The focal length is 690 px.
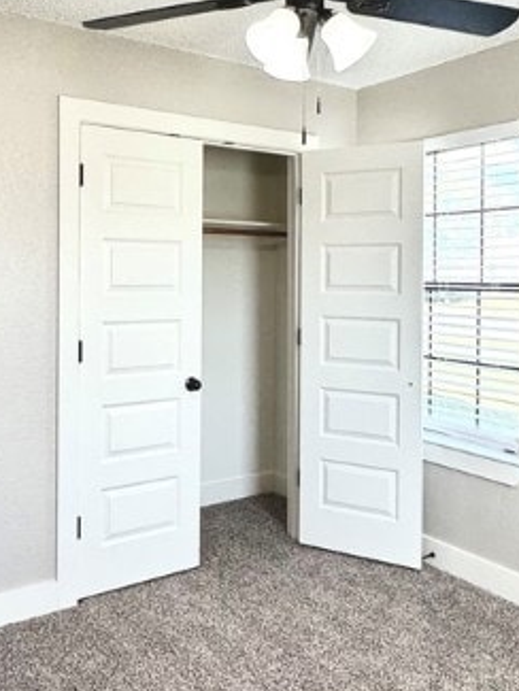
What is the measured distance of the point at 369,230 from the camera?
357cm

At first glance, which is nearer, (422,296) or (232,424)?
(422,296)

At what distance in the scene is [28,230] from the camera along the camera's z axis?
2880 mm

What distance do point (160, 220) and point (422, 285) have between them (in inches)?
52.4

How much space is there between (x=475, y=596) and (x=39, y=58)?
3132 mm

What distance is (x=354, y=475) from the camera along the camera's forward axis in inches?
147

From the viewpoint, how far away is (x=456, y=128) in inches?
137

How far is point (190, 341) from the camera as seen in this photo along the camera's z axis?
11.4 feet

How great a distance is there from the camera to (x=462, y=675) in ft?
9.05

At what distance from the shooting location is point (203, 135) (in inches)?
131

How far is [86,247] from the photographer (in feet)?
9.99

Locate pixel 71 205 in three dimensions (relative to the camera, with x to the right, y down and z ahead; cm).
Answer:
(-85, -64, 296)

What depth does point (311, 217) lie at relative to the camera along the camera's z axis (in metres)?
3.76

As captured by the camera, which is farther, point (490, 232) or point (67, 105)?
point (490, 232)

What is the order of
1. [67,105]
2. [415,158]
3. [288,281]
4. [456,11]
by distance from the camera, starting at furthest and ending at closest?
1. [288,281]
2. [415,158]
3. [67,105]
4. [456,11]

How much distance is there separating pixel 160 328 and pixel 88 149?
0.92m

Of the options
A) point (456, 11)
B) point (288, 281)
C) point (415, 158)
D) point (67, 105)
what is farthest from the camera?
point (288, 281)

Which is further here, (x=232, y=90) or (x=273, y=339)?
(x=273, y=339)

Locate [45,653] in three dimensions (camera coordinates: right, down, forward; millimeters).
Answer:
(-850, 1186, 2781)

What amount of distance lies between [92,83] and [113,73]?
0.40 feet

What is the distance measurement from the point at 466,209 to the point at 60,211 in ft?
6.65

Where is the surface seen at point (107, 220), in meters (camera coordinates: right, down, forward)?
(-0.71, -0.60, 3.09)

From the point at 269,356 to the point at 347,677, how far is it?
7.88 ft
